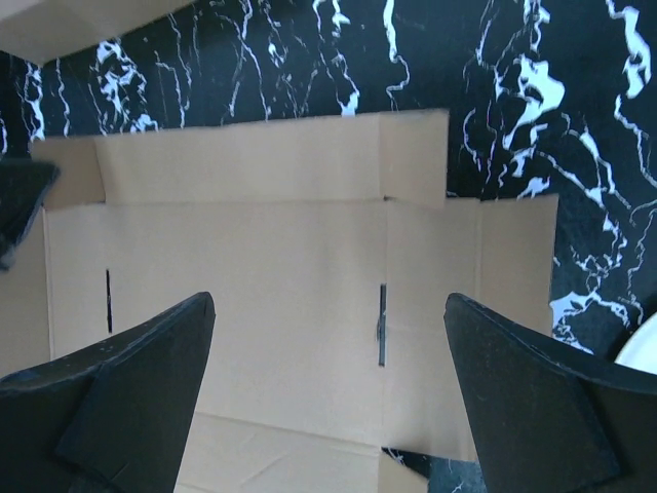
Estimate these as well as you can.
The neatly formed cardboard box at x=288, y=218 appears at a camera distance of 0.312 meters.
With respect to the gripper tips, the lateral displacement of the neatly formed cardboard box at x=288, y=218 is 0.031 meters left.
